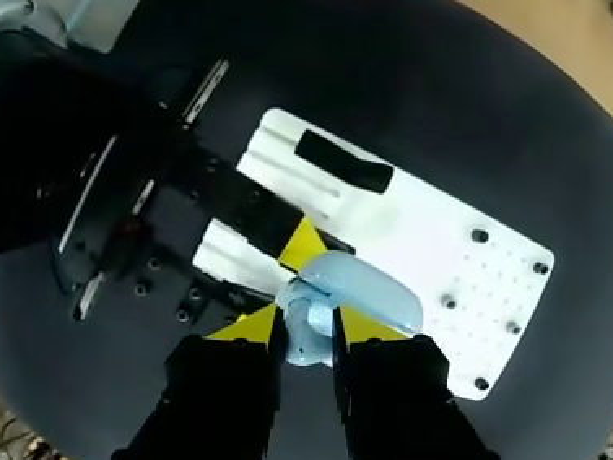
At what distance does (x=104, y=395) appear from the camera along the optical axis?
0.270m

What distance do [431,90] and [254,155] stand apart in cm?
15.5

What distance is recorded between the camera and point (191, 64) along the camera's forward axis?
0.818ft

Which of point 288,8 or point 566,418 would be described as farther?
point 566,418

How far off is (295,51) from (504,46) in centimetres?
20.2

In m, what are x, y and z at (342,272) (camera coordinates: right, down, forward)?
(0.012, 0.015, 0.117)

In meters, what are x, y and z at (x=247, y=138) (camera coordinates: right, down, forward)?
(-0.045, -0.069, 0.256)

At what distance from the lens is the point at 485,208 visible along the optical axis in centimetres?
26.5

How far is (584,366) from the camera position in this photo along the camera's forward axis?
0.284m

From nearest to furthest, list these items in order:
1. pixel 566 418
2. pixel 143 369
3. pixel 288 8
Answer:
pixel 288 8, pixel 143 369, pixel 566 418

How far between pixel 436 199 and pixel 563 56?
1333 mm

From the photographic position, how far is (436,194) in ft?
0.849

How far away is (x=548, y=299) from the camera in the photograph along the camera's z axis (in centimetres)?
27.4

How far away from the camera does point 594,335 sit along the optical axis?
0.922 ft

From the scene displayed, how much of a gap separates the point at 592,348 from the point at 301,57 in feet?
1.458

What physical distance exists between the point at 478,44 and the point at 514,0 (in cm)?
119.7

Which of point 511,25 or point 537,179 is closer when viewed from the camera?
point 537,179

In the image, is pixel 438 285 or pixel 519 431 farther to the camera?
pixel 519 431

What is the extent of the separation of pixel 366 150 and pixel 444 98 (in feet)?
0.276

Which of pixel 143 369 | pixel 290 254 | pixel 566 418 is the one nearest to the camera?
pixel 290 254

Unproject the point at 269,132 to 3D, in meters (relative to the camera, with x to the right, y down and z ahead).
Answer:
(-0.029, -0.073, 0.252)

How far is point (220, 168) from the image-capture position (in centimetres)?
12.4

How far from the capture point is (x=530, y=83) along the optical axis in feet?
0.843
